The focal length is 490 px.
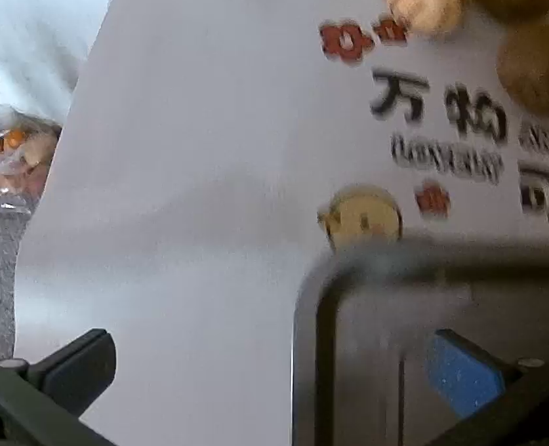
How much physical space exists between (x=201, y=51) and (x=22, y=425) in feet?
0.784

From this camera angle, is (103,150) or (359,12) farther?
(359,12)

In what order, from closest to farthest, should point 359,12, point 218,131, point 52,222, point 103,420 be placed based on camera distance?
1. point 103,420
2. point 52,222
3. point 218,131
4. point 359,12

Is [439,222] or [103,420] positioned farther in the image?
[439,222]

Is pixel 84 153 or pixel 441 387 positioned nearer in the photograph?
pixel 441 387

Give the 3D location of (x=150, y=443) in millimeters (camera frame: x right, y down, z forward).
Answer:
(-59, 105, 210)

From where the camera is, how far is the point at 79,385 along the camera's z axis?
0.108m

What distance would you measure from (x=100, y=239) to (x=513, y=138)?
238mm

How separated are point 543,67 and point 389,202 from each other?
0.117 meters

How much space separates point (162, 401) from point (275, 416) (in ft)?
0.177

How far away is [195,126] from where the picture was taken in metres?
0.254

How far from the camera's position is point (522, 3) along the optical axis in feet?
0.829

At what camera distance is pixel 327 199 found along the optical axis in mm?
245

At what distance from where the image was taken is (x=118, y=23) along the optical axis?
0.272m

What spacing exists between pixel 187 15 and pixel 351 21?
100 mm

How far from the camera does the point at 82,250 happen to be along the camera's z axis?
0.756 ft

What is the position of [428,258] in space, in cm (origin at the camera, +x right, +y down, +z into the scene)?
(7.4, 1.7, 22.4)

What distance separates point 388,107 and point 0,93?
787 millimetres

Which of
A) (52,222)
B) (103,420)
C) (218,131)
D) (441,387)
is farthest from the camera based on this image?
(218,131)

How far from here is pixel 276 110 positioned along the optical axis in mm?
258

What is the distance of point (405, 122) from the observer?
0.849 ft

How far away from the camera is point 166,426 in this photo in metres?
0.212

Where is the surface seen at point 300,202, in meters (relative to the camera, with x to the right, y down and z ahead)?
(0.013, -0.010, 0.244)
